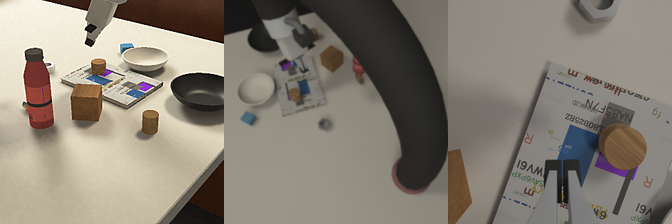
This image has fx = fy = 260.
Does the cylinder at 622,146 fall at a range of less than 16 inches from the camera? Yep
i need the depth for the book at 576,135
Answer in inches. Number only. 8.8
Measure the book at 576,135 to the spot at 519,77, straight line. Answer in inches. Number only. 2.8
So how far away from us is the spot at 519,77 in this picture (inches)? Number only. 9.1
How far into the scene is the spot at 563,71, counting from the camera (inches)? Number only. 8.6
